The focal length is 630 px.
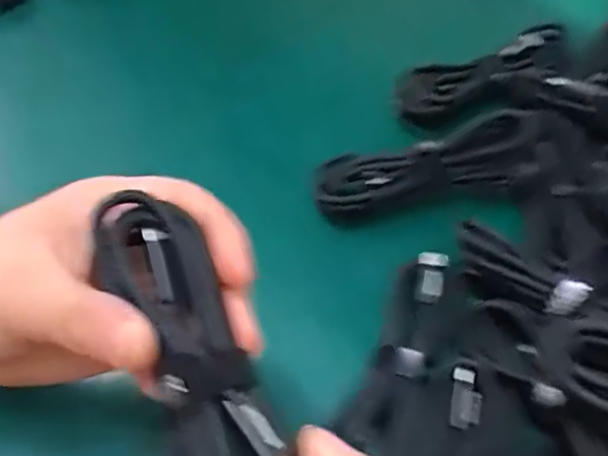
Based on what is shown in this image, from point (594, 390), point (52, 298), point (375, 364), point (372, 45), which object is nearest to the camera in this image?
point (52, 298)

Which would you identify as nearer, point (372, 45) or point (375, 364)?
point (375, 364)

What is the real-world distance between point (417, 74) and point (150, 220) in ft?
0.705

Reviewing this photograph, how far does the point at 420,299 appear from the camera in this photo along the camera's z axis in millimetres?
282

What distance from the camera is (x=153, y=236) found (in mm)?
185

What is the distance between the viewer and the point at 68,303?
0.570 feet

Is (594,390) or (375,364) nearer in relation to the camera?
(594,390)

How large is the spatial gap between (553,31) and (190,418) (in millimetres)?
329

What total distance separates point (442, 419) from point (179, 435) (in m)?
0.129

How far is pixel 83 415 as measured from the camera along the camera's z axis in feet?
0.936

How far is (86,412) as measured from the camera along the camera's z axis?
0.938 feet

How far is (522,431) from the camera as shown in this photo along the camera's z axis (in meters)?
0.252

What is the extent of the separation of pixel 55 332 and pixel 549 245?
221mm

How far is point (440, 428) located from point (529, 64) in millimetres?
223

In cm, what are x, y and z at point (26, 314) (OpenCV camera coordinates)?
(-7.9, 2.5, 17.5)

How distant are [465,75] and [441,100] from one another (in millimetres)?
23

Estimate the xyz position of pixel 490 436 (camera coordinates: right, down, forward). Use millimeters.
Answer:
(72, 81, 248)

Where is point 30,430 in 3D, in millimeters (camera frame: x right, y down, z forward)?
(-125, 92, 280)

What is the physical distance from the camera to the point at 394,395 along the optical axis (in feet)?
0.862

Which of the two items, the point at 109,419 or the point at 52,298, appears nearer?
the point at 52,298

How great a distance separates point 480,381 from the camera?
0.258 metres

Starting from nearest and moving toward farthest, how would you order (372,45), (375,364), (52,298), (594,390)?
(52,298), (594,390), (375,364), (372,45)

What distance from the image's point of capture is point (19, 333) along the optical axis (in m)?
0.179
